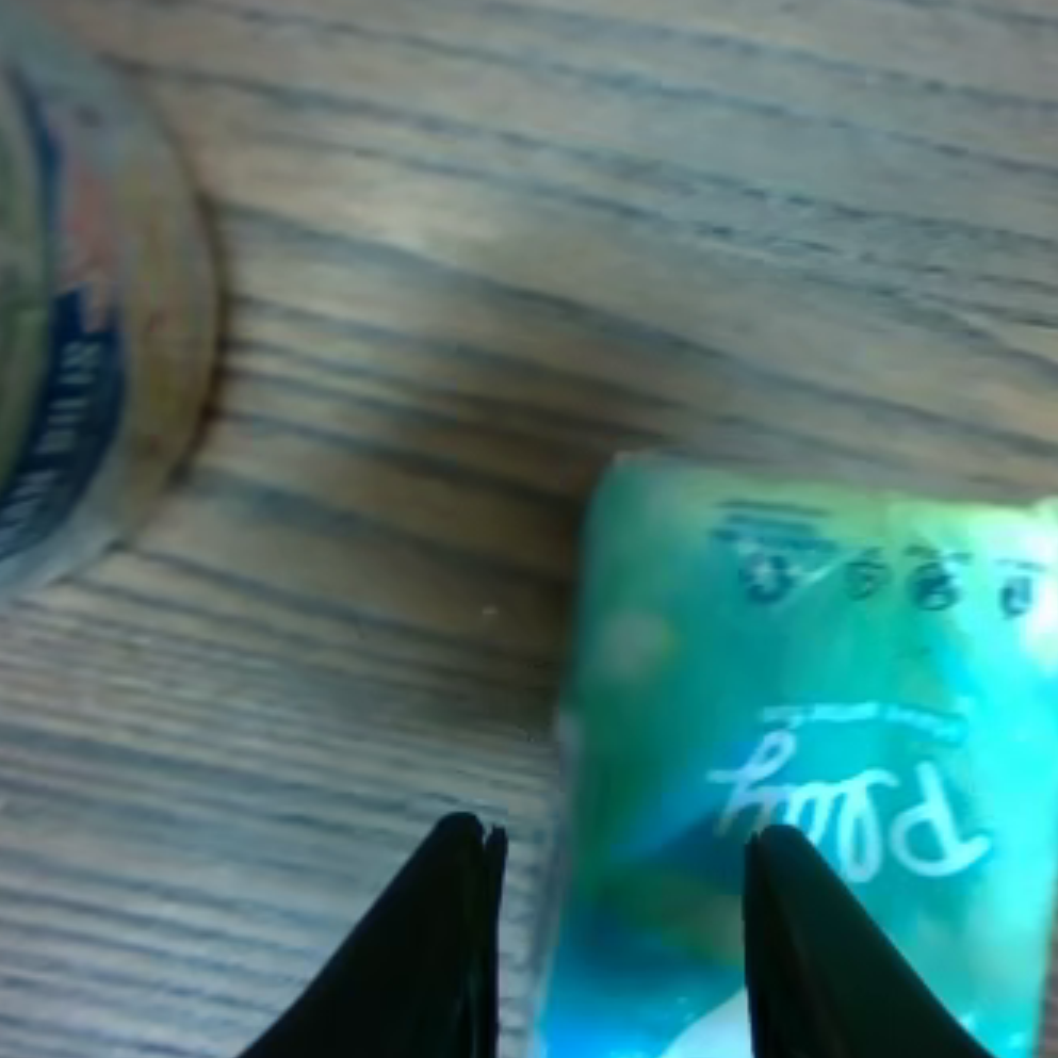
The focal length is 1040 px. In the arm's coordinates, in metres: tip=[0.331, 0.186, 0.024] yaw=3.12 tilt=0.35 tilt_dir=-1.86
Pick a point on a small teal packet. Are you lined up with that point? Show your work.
Small teal packet: at (835, 660)
Spot straight below the gripper: (648, 864)
Offset right in the image: about 0.017 m
Offset up in the image: about 0.019 m
Image right, in the arm's axes = (cos(yaw), sin(yaw)) = (cos(3.12), sin(3.12)) = (-1.000, 0.022)
Image up, in the arm's axes = (-sin(yaw), cos(yaw)) = (-0.022, -1.000)
Move = offset right * image right + offset up * image up = 0.017 * (-1.000, 0.022) + 0.019 * (-0.022, -1.000) = (-0.017, -0.019) m
Goal = tip + move = (0.331, 0.186) + (-0.017, -0.019) = (0.314, 0.167) m
Length of the move = sqrt((-0.017)^2 + (-0.019)^2) = 0.025 m
Lined up (within 0.02 m)? 0.025 >= 0.02, so no
